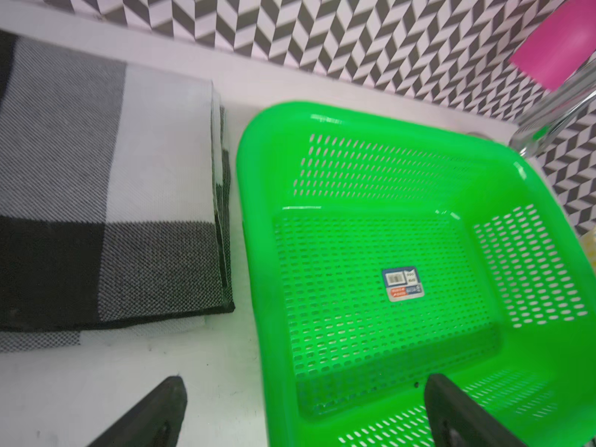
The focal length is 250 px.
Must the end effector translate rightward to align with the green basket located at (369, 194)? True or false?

true

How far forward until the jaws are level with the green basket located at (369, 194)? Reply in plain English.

232 mm forward.

